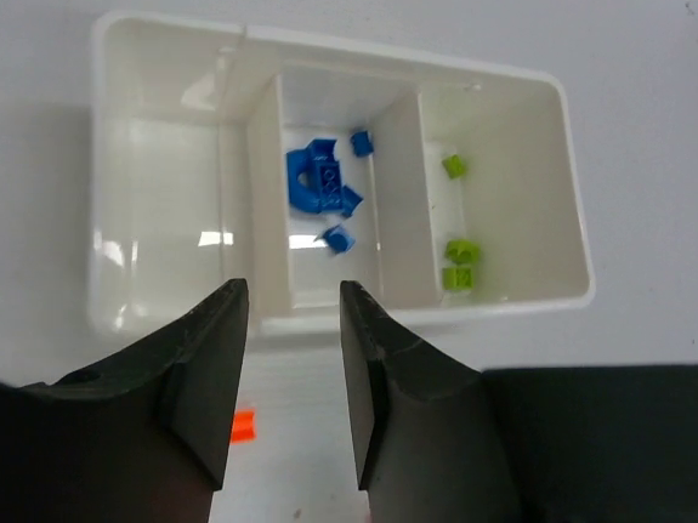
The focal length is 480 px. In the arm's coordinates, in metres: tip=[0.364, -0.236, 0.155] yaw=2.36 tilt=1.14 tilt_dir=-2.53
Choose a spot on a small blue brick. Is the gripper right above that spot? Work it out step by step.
Small blue brick: at (359, 140)
Going straight down, the gripper lands at: (220, 317)
Offset right in the image: about 0.087 m
Offset up in the image: about 0.121 m
Image right, in the arm's axes = (cos(yaw), sin(yaw)) = (cos(2.36), sin(2.36)) = (-0.710, 0.704)
Image up, in the arm's axes = (-sin(yaw), cos(yaw)) = (-0.704, -0.710)
Move = offset right * image right + offset up * image up = 0.087 * (-0.710, 0.704) + 0.121 * (-0.704, -0.710) = (-0.147, -0.025) m
New position = tip + move = (0.364, -0.236) + (-0.147, -0.025) = (0.217, -0.261) m
Distance to move = sqrt((-0.147)^2 + (-0.025)^2) = 0.149 m
Lined up (within 0.02 m)? 0.149 >= 0.02, so no
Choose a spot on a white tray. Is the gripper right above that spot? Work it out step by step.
White tray: at (203, 104)
Going straight down, the gripper lands at: (220, 317)
Offset right in the image: about -0.020 m
Offset up in the image: about 0.121 m
Image right, in the arm's axes = (cos(yaw), sin(yaw)) = (cos(2.36), sin(2.36)) = (-0.710, 0.704)
Image up, in the arm's axes = (-sin(yaw), cos(yaw)) = (-0.704, -0.710)
Move = offset right * image right + offset up * image up = -0.020 * (-0.710, 0.704) + 0.121 * (-0.704, -0.710) = (-0.071, -0.100) m
New position = tip + move = (0.364, -0.236) + (-0.071, -0.100) = (0.293, -0.336) m
Distance to move = sqrt((-0.071)^2 + (-0.100)^2) = 0.123 m
Lined up (within 0.02 m)? 0.123 >= 0.02, so no
